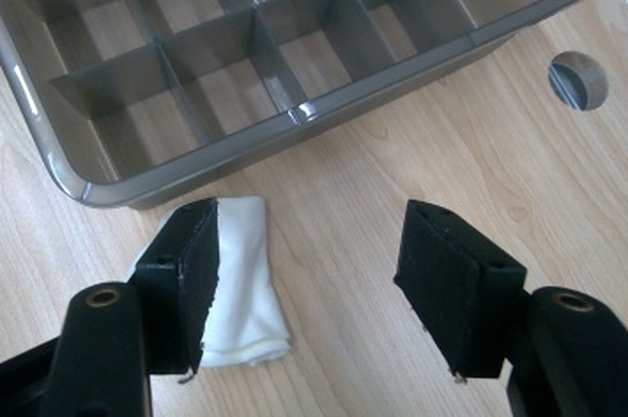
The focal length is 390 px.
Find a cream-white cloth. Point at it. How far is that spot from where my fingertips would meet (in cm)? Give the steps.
Where the fingertips would meet: pixel (302, 234), depth: about 11.2 cm
Cream-white cloth: pixel (245, 340), depth: about 20.4 cm
Forward = object depth - fingertip depth = 20.4 - 11.2 = 9.2 cm
Right of the fingertips: about -2.3 cm
Down from the fingertips: about 6.2 cm
Straight-line distance = sqrt(forward^2 + right^2 + down^2) = sqrt(9.2^2 + (-2.3)^2 + 6.2^2) = 11.3 cm
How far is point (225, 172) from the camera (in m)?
0.22
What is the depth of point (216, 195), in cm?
24.1
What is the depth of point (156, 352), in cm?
7.4
